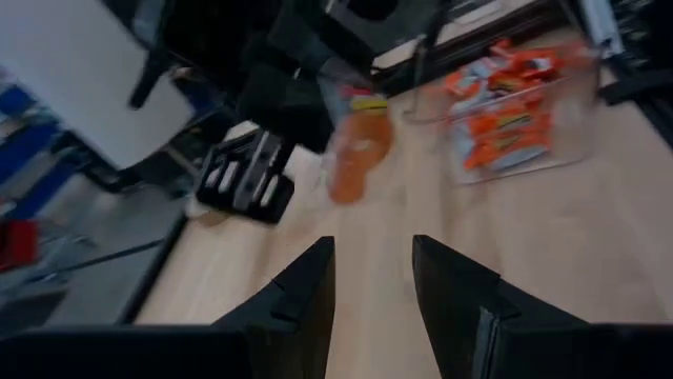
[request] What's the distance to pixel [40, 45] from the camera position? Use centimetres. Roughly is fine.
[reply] 43
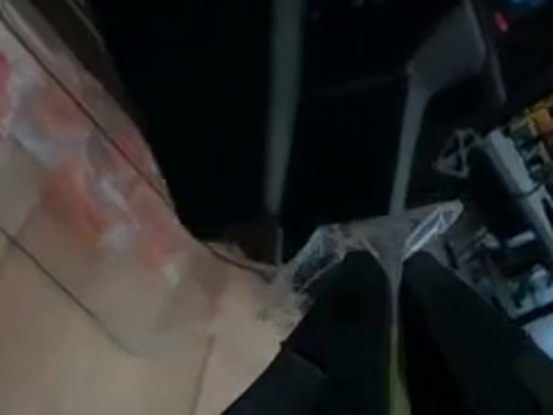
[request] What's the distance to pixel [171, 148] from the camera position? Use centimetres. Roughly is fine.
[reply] 10
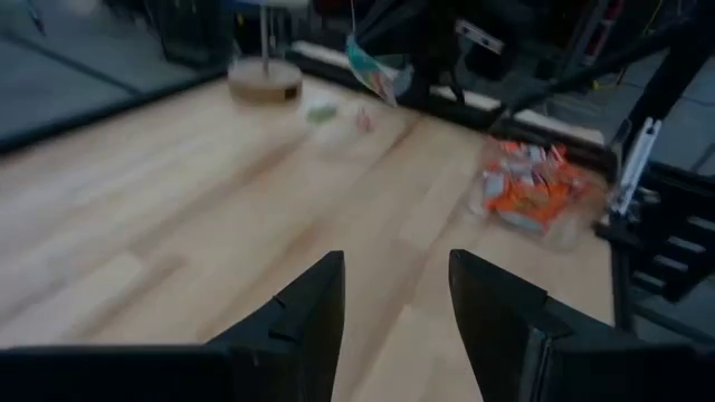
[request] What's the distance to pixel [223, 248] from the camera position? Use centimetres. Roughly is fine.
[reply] 39
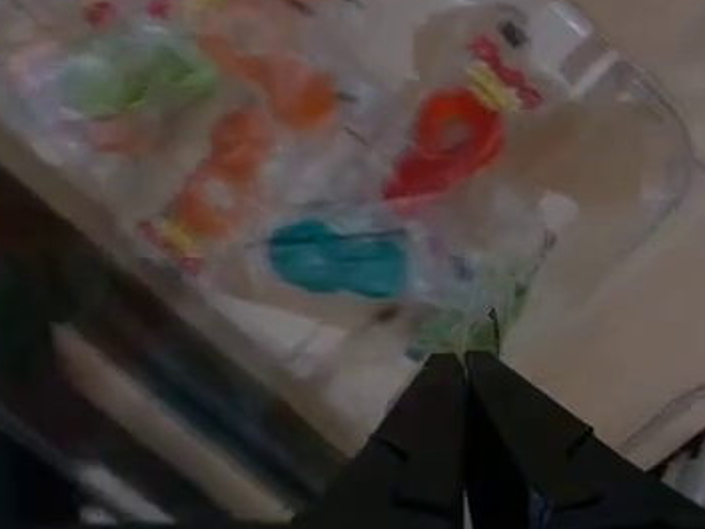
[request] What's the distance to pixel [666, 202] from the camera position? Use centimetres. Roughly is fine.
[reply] 19
